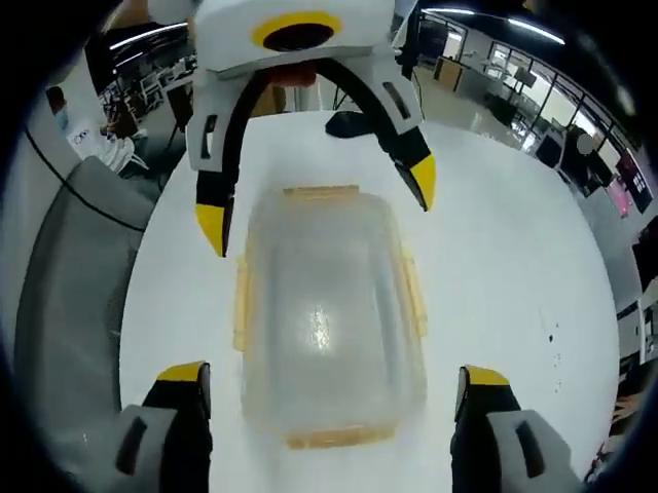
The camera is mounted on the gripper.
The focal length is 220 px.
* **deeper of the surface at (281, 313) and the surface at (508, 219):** The surface at (508, 219)
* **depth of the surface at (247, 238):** 234 mm
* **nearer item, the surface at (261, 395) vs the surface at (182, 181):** The surface at (261, 395)
